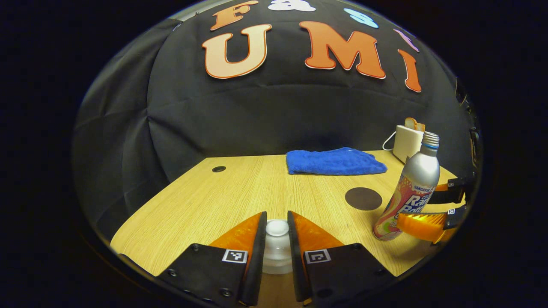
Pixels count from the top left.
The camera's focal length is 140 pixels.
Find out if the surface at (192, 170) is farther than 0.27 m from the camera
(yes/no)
Yes.

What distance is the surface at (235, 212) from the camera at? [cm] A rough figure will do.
27 cm.

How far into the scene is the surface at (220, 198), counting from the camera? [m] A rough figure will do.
0.32 m.

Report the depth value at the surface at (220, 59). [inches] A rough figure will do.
16 in.

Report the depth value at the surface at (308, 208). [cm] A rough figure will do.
26 cm.

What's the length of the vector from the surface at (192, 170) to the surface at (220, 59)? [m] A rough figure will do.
0.56 m.

